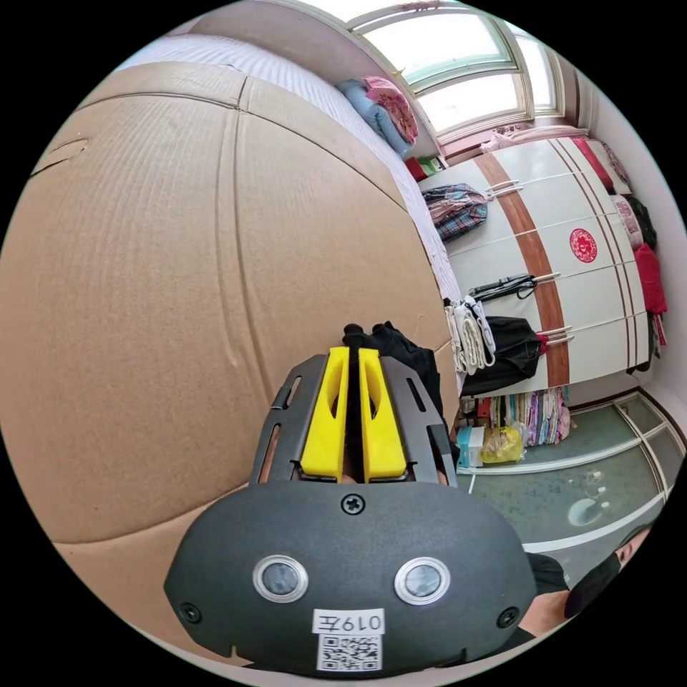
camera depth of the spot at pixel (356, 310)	56 cm
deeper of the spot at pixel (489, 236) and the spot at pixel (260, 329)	the spot at pixel (489, 236)
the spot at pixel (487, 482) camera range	282 cm
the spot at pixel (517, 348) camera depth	297 cm
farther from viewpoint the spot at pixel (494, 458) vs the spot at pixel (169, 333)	the spot at pixel (494, 458)
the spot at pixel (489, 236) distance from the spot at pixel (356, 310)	432 cm
